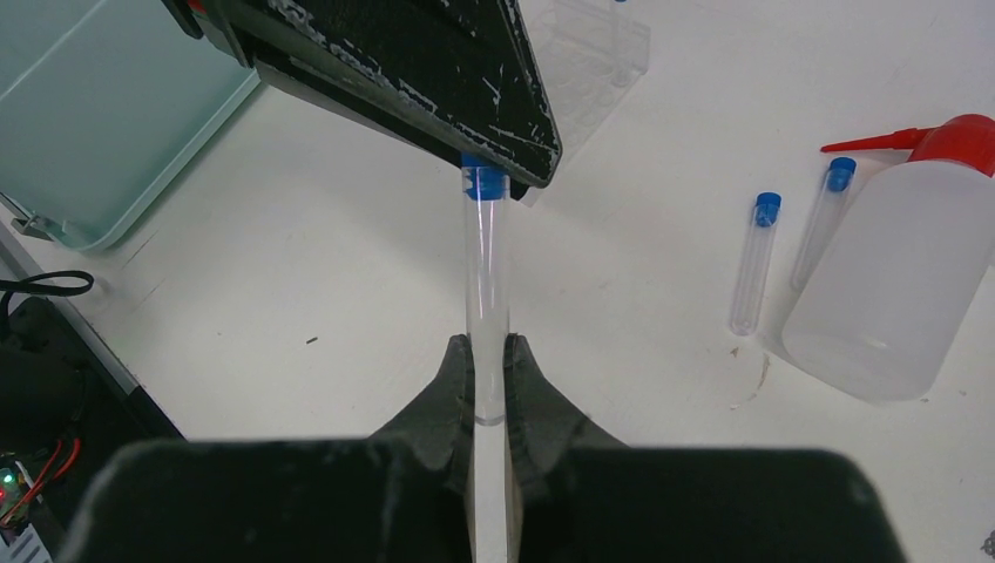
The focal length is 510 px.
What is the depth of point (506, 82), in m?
0.125
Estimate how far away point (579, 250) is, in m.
0.308
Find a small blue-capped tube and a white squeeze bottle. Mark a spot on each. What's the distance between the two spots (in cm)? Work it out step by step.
Small blue-capped tube: pixel (748, 298), depth ≈ 27.6 cm
White squeeze bottle: pixel (872, 325), depth ≈ 21.3 cm
Difference in the image plane ≈ 2.4 cm
Depth difference = 27.6 - 21.3 = 6.3 cm
Total distance = sqrt(difference in the image plane^2 + depth difference^2) = sqrt(2.4^2 + 6.3^2) = 6.7 cm
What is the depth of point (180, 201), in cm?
39.6
